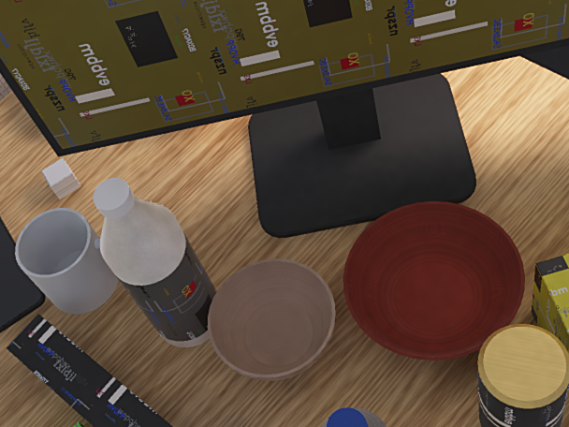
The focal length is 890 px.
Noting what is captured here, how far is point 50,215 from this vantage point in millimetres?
879

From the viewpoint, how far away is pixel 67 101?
81.1 cm

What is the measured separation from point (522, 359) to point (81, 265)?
0.412 meters

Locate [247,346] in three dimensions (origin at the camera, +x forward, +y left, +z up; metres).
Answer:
(0.842, 0.035, -0.126)

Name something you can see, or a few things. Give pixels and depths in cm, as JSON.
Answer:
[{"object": "monitor", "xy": [284, 53], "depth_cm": 79.3}, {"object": "mug", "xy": [58, 251], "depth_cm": 92.4}, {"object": "bowl", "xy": [433, 280], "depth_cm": 84.4}]

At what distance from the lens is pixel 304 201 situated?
90.9 cm

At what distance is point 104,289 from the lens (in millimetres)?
891

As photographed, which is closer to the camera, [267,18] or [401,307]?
[267,18]

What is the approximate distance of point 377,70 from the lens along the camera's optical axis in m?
0.827

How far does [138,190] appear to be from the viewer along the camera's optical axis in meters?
0.970

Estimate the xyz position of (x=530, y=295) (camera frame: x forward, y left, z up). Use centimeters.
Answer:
(82.3, -22.3, -7.4)

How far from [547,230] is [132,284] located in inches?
15.42

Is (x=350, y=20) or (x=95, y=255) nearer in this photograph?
(x=350, y=20)

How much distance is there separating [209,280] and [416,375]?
207 millimetres

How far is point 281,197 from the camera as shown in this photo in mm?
918

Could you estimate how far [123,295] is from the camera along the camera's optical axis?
904 mm

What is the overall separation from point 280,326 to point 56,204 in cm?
30.6
